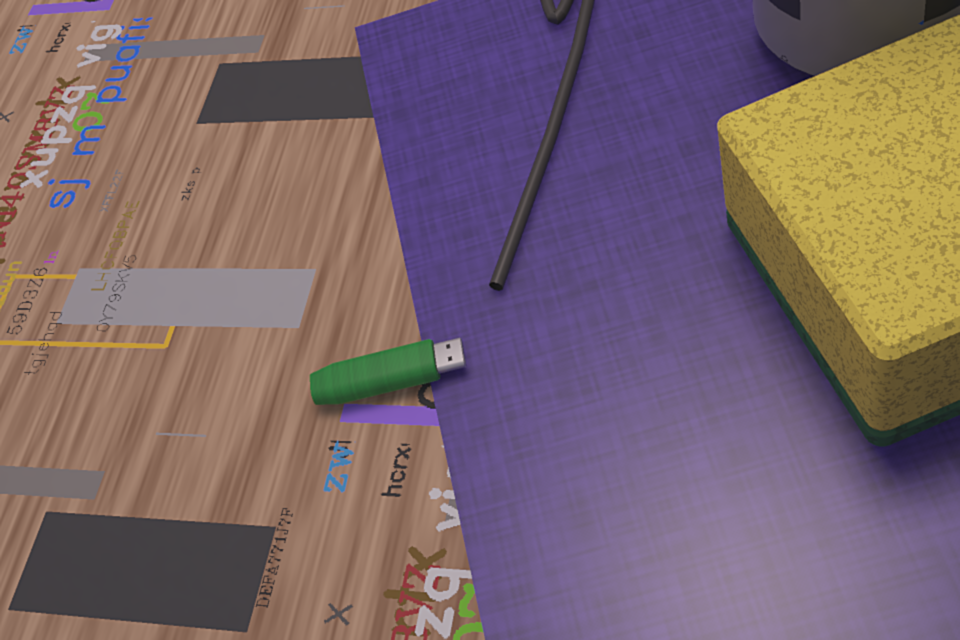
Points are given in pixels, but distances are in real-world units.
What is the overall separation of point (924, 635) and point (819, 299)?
6.9 cm

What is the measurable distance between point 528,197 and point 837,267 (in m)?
0.10

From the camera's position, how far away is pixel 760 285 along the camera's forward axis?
0.29 m

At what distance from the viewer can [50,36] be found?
1.347 feet

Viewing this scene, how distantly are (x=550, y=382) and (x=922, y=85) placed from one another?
0.10 m

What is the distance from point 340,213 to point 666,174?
0.09 metres

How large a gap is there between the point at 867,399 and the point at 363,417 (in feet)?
0.39

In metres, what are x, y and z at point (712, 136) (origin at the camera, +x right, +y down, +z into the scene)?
(0.061, -0.048, 0.319)

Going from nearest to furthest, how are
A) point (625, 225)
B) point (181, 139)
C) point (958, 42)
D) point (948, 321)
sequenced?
point (948, 321) → point (958, 42) → point (625, 225) → point (181, 139)

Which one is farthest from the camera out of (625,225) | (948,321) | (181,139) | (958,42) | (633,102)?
(181,139)

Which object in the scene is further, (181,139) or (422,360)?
(181,139)

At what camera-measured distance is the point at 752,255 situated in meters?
0.29

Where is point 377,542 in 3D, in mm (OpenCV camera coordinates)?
(-23, 50, 275)

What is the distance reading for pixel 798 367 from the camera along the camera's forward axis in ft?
0.90

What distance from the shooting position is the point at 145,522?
29.3 cm

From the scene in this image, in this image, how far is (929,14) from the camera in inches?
11.48

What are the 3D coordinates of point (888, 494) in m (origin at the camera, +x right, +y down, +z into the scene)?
(0.085, 0.036, 0.254)

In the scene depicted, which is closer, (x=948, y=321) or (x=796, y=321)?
(x=948, y=321)

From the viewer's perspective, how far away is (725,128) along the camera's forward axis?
0.888 feet

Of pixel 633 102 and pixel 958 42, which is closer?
pixel 958 42

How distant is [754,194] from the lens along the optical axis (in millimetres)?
266

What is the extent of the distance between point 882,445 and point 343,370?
0.12 m

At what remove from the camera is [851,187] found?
0.830ft
